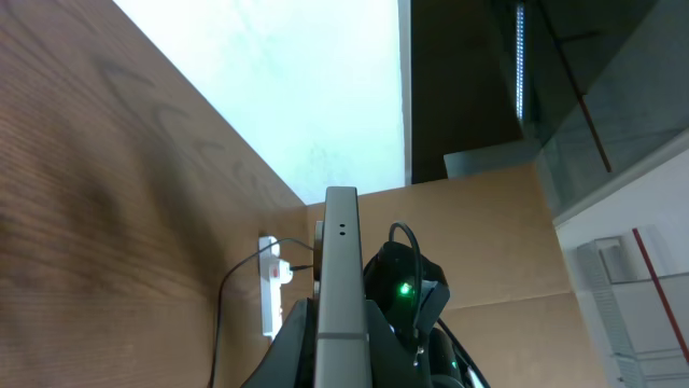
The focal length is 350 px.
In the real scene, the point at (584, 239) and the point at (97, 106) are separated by 303 centimetres, point to point.
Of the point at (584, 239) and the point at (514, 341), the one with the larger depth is the point at (584, 239).
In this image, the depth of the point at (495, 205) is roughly 110 centimetres.
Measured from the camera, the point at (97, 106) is 38 centimetres away.
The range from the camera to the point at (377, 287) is 30 centimetres.
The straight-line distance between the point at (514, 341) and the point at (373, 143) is 67 centimetres.
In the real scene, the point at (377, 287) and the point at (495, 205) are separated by 91 centimetres, point to point.
